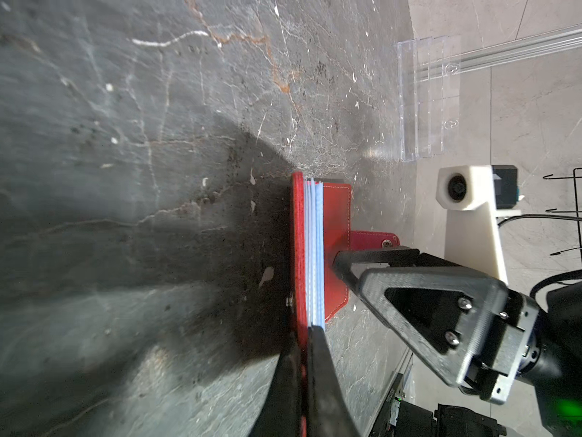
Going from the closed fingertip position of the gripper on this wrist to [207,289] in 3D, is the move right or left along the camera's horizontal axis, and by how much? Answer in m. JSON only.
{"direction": "left", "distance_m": 0.040}

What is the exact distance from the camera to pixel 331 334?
0.215 meters

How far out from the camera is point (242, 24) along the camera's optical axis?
0.116 m

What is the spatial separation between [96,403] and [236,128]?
10.4cm

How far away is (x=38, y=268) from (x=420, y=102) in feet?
1.764

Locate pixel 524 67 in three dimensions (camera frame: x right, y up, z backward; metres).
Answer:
(0.617, 0.371, -0.589)

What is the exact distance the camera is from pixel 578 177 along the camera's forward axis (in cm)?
51.6

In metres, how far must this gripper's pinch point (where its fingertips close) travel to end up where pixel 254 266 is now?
0.048

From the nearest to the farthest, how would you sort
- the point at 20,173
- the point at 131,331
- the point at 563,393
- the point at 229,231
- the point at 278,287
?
the point at 20,173 → the point at 131,331 → the point at 229,231 → the point at 278,287 → the point at 563,393

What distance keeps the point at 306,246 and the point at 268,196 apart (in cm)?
5.3

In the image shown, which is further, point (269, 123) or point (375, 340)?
point (375, 340)

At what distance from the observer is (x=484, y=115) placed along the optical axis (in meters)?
0.633

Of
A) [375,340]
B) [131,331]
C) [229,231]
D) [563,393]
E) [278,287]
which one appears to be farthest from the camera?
[375,340]

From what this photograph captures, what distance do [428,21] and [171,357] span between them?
2.562 ft

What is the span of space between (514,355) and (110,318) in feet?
0.661

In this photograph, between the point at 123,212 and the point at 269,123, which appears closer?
the point at 123,212

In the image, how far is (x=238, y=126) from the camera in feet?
0.386

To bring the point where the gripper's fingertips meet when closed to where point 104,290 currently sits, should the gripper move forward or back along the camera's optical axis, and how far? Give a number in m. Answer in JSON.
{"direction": "back", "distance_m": 0.018}

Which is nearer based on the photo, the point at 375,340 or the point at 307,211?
the point at 307,211

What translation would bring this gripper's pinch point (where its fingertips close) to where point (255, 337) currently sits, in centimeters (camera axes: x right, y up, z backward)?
(-2.3, -1.3, -3.9)

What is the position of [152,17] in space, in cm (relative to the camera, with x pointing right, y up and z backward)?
(-4.7, 6.5, -8.4)

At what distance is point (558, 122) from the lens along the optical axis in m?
0.546

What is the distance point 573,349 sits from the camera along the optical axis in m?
0.162

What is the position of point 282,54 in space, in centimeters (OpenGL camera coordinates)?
(-0.5, 9.1, -14.2)

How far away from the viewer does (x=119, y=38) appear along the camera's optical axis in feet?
0.252

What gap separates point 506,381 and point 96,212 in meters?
0.214

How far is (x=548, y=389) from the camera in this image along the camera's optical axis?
0.183 meters
